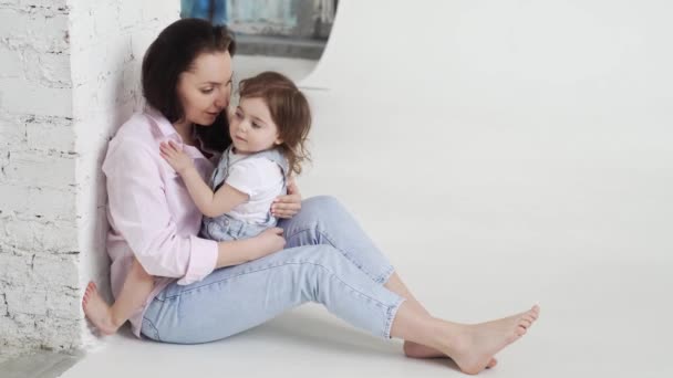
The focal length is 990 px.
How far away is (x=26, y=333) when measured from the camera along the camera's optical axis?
227 centimetres

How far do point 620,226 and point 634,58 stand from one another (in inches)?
76.9

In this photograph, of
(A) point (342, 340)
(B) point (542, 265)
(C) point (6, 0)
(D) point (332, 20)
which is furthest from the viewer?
(D) point (332, 20)

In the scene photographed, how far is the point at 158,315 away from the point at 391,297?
539mm

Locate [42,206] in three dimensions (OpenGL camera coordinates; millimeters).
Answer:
(-646, -38, -2182)

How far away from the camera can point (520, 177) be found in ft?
13.4

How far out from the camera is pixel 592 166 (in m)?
4.29

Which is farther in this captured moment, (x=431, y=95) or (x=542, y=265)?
(x=431, y=95)

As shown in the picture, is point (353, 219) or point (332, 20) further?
point (332, 20)

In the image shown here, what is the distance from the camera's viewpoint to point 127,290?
2.27 m

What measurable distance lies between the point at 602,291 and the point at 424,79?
8.85 feet

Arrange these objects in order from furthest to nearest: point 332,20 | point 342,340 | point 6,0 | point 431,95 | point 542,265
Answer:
point 332,20 → point 431,95 → point 542,265 → point 342,340 → point 6,0

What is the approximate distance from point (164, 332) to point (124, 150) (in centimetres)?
44

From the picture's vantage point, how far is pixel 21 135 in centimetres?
215

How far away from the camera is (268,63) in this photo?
6441 millimetres

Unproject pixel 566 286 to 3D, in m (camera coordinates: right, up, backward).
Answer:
(0.68, -0.29, -2.92)

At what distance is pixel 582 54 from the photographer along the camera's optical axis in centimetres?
533

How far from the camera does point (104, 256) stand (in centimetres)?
236

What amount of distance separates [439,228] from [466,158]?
99cm

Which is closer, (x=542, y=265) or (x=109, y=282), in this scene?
(x=109, y=282)

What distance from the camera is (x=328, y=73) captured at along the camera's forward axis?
558cm

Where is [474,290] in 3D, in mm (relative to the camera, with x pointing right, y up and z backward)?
(397, -292, -2857)

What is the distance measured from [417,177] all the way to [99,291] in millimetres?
1938
